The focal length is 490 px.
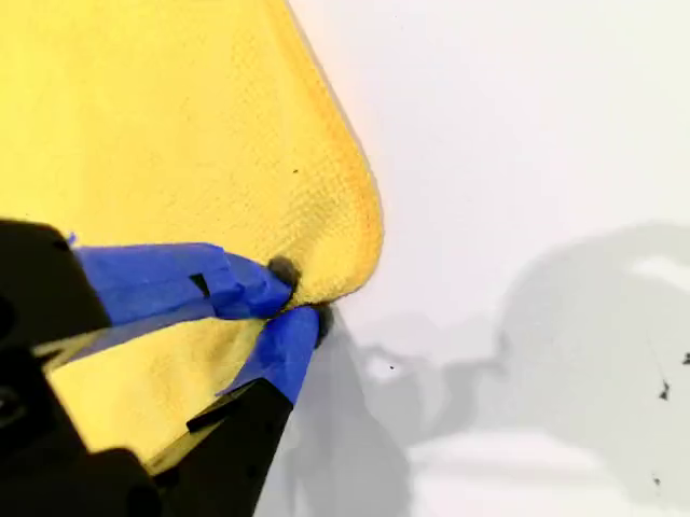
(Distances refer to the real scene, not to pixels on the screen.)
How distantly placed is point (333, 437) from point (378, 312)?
0.156ft

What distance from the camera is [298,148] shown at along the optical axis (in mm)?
141

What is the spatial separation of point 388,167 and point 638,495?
102 mm

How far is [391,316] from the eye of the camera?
0.465 ft

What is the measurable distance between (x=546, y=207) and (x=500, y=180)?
1.2 centimetres

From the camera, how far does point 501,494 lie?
0.134 metres

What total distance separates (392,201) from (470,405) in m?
0.060

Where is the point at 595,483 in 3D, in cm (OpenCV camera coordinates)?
(6.1, 5.6, 12.1)

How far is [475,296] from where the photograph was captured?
128 mm

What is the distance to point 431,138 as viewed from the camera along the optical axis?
0.416 feet

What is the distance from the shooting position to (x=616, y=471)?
118mm

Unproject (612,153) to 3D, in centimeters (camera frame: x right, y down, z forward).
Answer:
(5.8, -2.3, 10.8)

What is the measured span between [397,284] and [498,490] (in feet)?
0.205

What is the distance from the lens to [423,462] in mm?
144

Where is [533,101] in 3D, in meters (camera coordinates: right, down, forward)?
(0.043, -0.036, 0.114)

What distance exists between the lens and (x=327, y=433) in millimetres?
160

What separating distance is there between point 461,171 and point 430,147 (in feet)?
0.035

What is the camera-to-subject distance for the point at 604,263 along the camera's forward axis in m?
0.113
